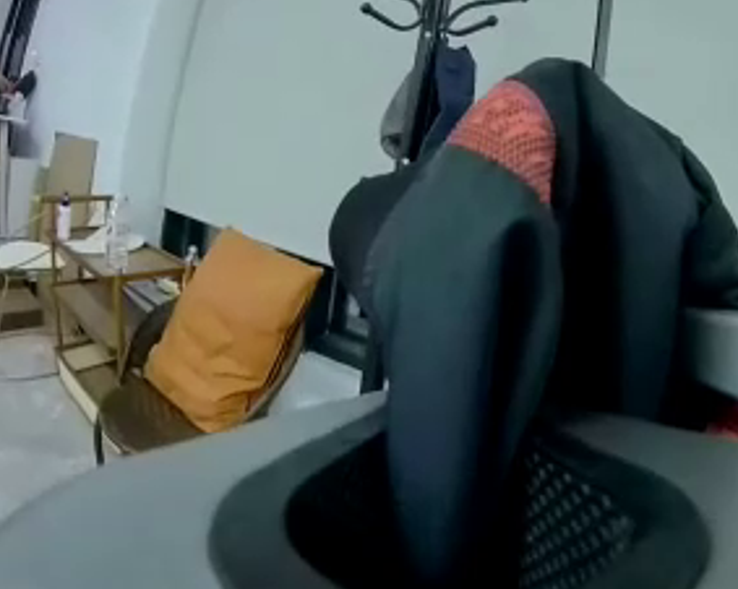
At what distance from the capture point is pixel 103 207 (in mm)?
1686

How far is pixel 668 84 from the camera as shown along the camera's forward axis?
0.698m

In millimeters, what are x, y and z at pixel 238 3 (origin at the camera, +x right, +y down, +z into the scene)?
(-622, -1209, 1400)

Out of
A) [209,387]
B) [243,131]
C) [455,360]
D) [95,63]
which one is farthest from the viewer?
[95,63]

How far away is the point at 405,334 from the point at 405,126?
675 millimetres

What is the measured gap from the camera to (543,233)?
0.265 ft

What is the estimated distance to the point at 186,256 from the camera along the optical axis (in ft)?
6.452

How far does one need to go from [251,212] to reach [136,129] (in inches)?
29.35

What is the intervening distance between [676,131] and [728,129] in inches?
5.43

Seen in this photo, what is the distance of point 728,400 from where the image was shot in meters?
0.103

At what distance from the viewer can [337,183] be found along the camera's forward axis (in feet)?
4.102

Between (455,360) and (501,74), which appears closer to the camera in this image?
(455,360)

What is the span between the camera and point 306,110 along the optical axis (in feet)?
4.199

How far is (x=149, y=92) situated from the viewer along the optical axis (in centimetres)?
156.2

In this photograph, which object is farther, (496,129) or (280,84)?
(280,84)

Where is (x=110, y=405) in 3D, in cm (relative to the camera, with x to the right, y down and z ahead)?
(-67.9, 31.3, 100.1)

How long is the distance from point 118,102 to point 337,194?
1249 millimetres
